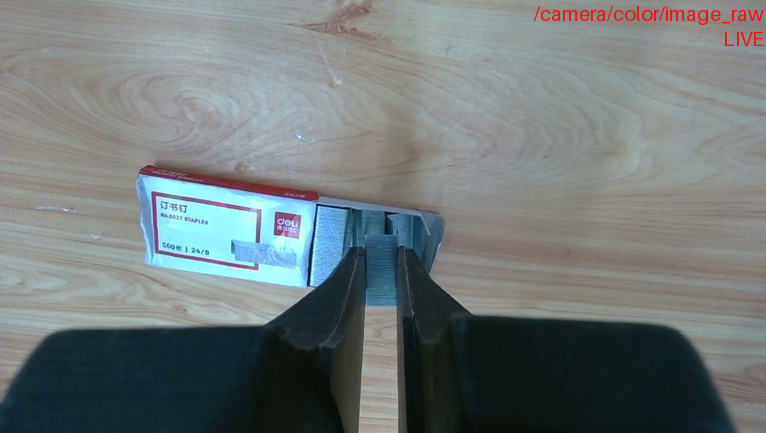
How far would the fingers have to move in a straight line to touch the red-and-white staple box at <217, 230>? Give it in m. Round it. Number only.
0.06

